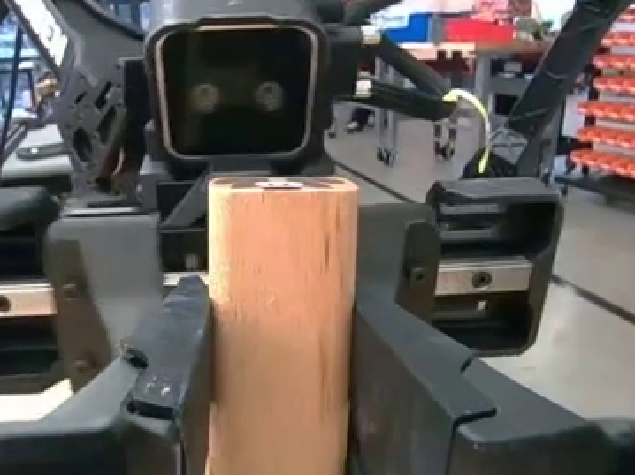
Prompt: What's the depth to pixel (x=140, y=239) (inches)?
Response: Approx. 5.5 in.

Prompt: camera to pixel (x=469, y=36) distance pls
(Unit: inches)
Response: Approx. 142.5 in.

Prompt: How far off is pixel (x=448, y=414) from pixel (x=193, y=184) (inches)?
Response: Approx. 4.8 in.

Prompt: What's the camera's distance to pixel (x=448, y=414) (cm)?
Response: Approx. 6.6 cm.

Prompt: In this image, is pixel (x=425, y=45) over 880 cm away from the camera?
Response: No.

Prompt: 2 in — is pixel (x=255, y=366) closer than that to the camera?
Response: No.

